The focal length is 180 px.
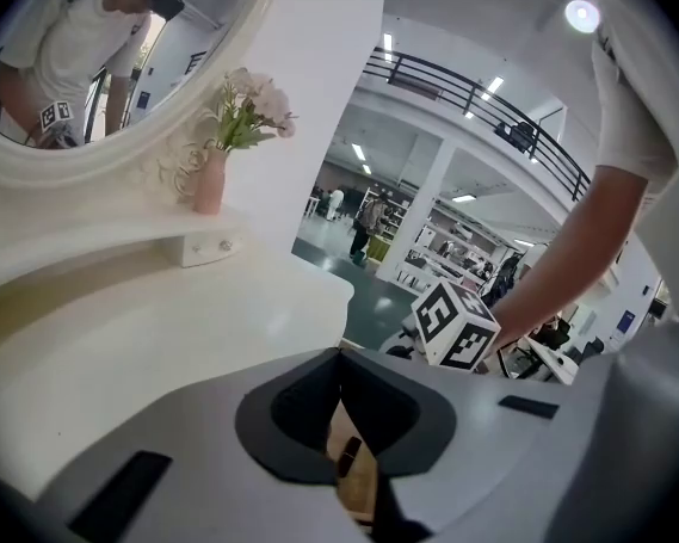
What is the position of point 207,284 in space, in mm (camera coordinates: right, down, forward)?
(-237, 26, 282)

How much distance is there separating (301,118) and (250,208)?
379 millimetres

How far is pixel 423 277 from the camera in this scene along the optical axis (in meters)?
3.223

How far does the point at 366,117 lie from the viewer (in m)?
2.408

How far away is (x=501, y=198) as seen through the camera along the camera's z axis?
2.803 meters

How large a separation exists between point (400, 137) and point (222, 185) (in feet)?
11.626

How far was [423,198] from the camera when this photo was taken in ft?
7.736

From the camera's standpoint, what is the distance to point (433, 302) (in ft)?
0.643

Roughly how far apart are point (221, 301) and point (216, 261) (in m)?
0.119

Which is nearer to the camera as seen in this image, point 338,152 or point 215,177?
point 215,177

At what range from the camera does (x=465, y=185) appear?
315.5cm

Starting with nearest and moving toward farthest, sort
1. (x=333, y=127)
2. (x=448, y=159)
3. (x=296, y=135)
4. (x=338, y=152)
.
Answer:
(x=296, y=135) → (x=333, y=127) → (x=448, y=159) → (x=338, y=152)

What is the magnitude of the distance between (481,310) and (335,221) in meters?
4.368

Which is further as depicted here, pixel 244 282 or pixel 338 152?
pixel 338 152

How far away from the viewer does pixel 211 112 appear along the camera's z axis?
23.1cm

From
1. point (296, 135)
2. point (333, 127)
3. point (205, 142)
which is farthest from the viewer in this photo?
point (333, 127)

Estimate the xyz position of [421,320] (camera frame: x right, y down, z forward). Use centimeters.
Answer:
(9.9, 6.0, 20.4)

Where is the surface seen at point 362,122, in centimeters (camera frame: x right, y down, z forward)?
(41.4, -270.0, 265.9)

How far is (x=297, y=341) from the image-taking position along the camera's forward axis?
10.97 inches

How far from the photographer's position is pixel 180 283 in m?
0.252

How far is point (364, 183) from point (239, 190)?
4.044 metres

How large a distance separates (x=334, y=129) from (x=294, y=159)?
40.7 centimetres

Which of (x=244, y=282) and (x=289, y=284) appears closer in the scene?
(x=244, y=282)
